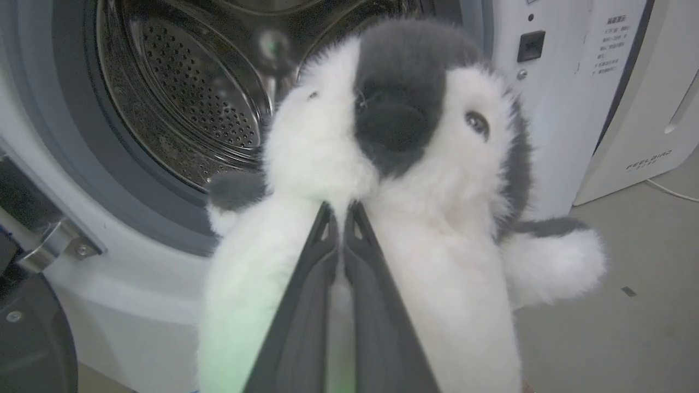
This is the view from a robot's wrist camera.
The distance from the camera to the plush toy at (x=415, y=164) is 100 mm.
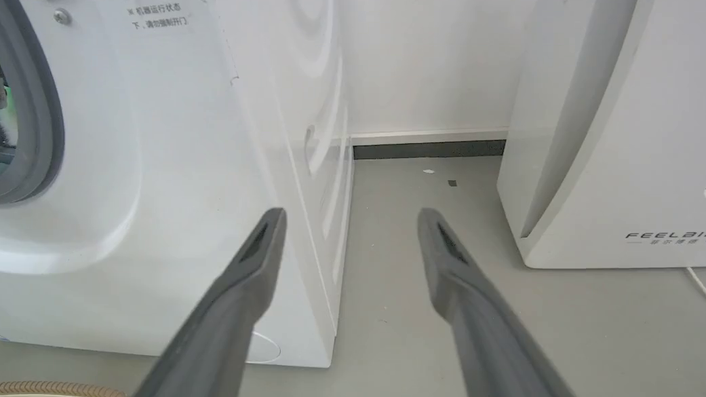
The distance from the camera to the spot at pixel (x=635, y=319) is 480 mm.
